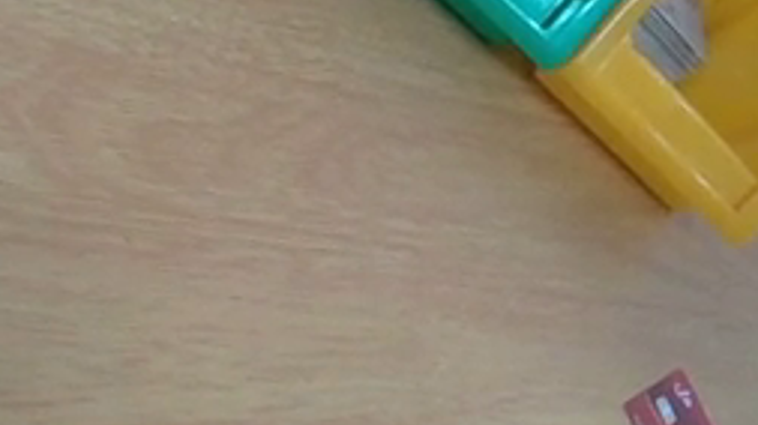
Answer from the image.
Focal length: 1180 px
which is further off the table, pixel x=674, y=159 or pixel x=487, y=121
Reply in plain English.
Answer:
The one that's higher is pixel x=674, y=159.
